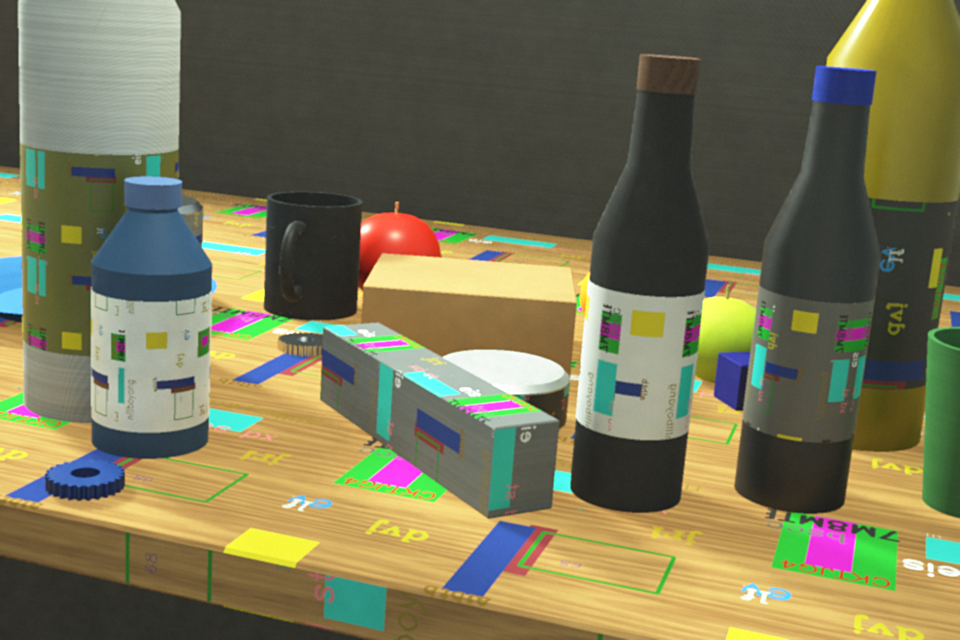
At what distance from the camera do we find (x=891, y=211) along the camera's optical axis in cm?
76.9

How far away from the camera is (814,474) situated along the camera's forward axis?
690mm

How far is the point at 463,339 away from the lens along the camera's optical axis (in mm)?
901

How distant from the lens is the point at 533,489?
26.23 inches

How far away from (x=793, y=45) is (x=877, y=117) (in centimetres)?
61.3

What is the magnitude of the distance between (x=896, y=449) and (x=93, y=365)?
18.87 inches

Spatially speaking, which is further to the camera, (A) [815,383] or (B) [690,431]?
(B) [690,431]

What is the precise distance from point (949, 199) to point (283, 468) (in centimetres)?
41.9

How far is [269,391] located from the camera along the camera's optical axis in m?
0.836

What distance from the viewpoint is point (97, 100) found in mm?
710

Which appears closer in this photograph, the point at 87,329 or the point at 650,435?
the point at 650,435

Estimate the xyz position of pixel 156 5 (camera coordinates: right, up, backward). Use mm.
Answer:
(-178, 173, -719)

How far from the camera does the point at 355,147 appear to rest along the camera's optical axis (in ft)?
4.983

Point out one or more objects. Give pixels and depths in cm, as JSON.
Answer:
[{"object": "mug", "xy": [312, 255], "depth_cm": 100.7}]

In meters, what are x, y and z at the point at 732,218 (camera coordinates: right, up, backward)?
(0.270, 0.108, -1.400)

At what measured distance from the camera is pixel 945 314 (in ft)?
3.963

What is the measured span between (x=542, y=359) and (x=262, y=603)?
0.284m

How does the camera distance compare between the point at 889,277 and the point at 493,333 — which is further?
the point at 493,333
